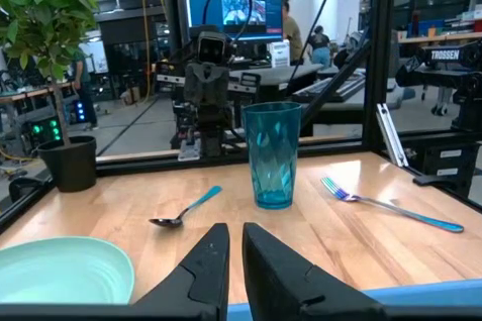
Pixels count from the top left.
Does nudging the cup at (271, 117) on its right side, as the camera sees it, move it farther or closer, relative to the spoon at (165, 222)? -> closer
Would it be false to say the cup at (271, 117) is to the right of the spoon at (165, 222) from the camera's view? -> no
